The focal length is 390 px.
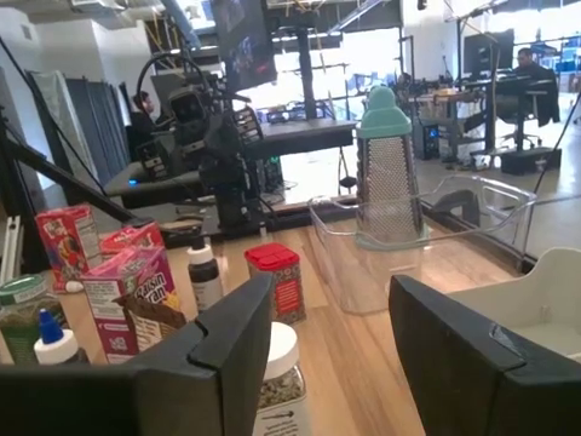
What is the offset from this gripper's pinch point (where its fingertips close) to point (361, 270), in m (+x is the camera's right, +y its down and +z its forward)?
(0.072, 0.044, 0.361)

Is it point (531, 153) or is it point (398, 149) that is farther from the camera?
point (531, 153)

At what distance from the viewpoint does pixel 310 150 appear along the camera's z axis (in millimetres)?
1168

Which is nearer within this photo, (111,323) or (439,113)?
(111,323)

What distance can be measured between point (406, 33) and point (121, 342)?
4.505 metres

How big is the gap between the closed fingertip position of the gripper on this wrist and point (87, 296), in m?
0.364

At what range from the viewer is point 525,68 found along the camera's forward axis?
398.3cm

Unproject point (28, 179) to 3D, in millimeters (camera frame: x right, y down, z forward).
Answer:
(-470, -68, 714)

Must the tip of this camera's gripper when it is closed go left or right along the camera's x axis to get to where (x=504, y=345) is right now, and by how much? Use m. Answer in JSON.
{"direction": "right", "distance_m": 0.022}

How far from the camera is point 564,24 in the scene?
4158 mm

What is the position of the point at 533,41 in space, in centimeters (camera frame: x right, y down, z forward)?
(267.9, -194.2, 422.2)

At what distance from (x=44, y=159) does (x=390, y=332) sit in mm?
641

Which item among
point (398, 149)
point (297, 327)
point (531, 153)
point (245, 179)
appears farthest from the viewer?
point (531, 153)

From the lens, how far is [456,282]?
0.482 meters

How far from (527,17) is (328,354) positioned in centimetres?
510.5

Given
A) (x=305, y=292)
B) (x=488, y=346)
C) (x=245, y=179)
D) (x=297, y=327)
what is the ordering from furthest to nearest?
(x=245, y=179) > (x=305, y=292) > (x=297, y=327) > (x=488, y=346)

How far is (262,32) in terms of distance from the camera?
1084mm

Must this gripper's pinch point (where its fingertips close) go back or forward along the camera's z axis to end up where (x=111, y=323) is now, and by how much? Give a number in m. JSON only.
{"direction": "forward", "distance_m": 0.293}

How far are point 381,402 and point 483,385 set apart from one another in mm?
293

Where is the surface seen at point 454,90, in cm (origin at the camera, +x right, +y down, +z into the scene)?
(180.1, -139.9, 424.0)

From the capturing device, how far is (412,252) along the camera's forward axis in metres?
0.466

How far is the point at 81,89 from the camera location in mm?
4675

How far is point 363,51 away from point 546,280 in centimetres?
425.9

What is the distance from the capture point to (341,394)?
1.105ft

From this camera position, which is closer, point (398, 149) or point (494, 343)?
point (494, 343)

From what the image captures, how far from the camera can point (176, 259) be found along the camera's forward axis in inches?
27.18

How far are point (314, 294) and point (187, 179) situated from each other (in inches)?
27.25
